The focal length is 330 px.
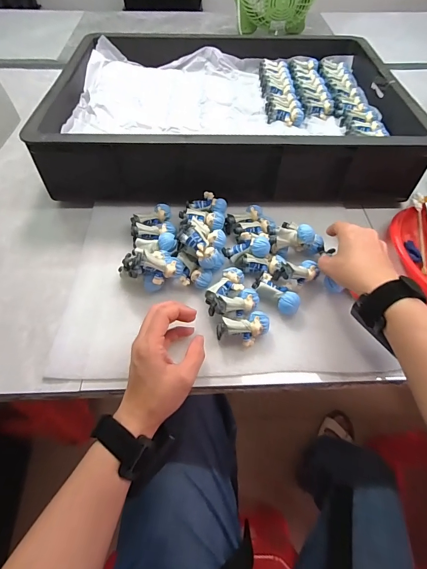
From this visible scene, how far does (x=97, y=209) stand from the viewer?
0.53 meters

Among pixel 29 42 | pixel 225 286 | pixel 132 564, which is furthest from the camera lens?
pixel 29 42

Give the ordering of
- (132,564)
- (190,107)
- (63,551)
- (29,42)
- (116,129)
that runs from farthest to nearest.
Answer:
(29,42) → (190,107) → (116,129) → (132,564) → (63,551)

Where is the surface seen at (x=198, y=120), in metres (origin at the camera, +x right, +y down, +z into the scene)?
(-0.028, -0.298, 0.564)

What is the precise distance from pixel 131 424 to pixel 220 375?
0.347ft

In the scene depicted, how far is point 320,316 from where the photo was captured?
432mm

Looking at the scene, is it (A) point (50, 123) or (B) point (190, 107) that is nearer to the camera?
(A) point (50, 123)

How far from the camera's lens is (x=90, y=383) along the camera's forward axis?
393mm

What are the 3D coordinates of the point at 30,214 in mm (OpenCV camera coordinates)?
(-294, -116, 526)

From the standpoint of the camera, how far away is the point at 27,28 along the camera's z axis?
0.95 metres

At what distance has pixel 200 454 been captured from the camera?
1.738 ft

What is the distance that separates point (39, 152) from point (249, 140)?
29.4 cm

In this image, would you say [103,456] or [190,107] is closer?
[103,456]

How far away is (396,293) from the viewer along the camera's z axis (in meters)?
0.32

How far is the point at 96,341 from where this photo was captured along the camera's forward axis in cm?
41.1

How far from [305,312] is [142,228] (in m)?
0.25

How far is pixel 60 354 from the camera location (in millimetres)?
405

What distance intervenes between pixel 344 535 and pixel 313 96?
70.1 centimetres

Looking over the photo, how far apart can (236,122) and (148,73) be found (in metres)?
0.24

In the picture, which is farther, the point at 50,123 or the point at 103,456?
the point at 50,123

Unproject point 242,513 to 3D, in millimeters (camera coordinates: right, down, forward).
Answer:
(76, 579, 969)

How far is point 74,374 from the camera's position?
394mm

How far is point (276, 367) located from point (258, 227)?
0.19 metres
